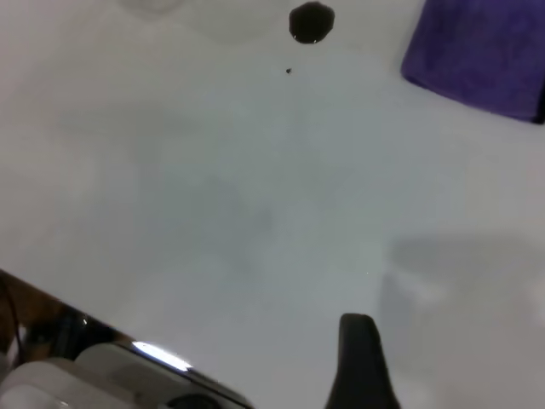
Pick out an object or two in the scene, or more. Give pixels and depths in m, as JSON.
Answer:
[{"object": "stain", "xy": [311, 22], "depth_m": 0.416}, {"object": "rag", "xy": [480, 54], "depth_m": 0.379}]

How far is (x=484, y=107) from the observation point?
14.87 inches

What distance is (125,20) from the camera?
0.45 m

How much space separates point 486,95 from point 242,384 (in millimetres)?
278

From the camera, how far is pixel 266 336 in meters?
0.39

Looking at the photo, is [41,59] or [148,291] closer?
[148,291]

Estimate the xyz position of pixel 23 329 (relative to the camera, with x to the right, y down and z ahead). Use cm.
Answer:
(-20.4, 10.1, 43.7)

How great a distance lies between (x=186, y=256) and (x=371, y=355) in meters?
0.32

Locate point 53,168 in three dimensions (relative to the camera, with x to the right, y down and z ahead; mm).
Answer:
(-184, -35, 447)

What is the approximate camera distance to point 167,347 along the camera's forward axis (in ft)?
1.34

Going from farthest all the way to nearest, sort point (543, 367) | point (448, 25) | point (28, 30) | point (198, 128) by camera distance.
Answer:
point (28, 30) > point (198, 128) > point (448, 25) > point (543, 367)

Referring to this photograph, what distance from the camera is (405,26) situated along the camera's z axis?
400 millimetres

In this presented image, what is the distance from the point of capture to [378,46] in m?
0.40

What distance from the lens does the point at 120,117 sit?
440mm

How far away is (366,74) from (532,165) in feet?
0.45

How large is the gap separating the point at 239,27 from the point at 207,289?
0.21 meters

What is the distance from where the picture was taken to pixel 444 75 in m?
0.38

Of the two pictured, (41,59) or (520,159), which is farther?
(41,59)
